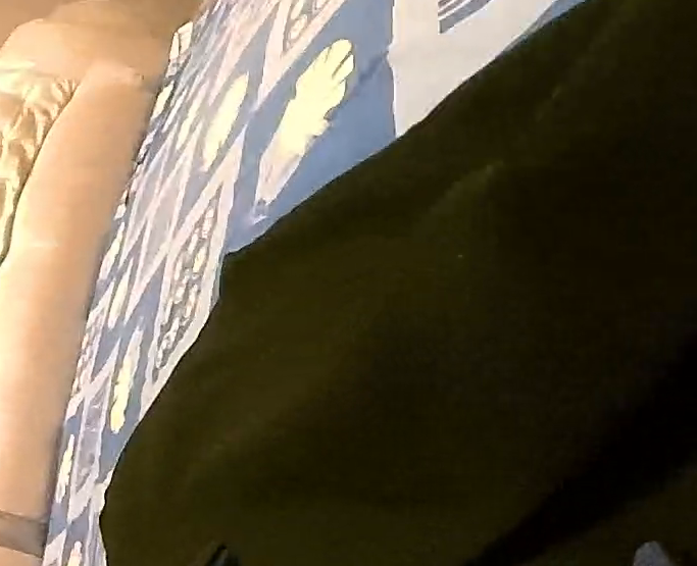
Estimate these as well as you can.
Identify the one closer to the camera: the point at 441,11 or the point at 120,158.
Answer:
The point at 441,11, by the look of it.
Of the point at 382,107 and the point at 105,176, which one is farther from the camera?
Answer:
The more distant is the point at 105,176.
Which of these two is further from the camera: the point at 254,123, the point at 439,43?
Answer:
I think the point at 254,123.
Give me the depth of the point at 14,382.
Answer:
Estimated at 118 centimetres.
Distance between the point at 120,158 and the point at 14,382 please
Answer:
Straight line: 67 centimetres.
What's the distance between the point at 441,11 and the point at 439,43?
Answer:
I get 3 centimetres.
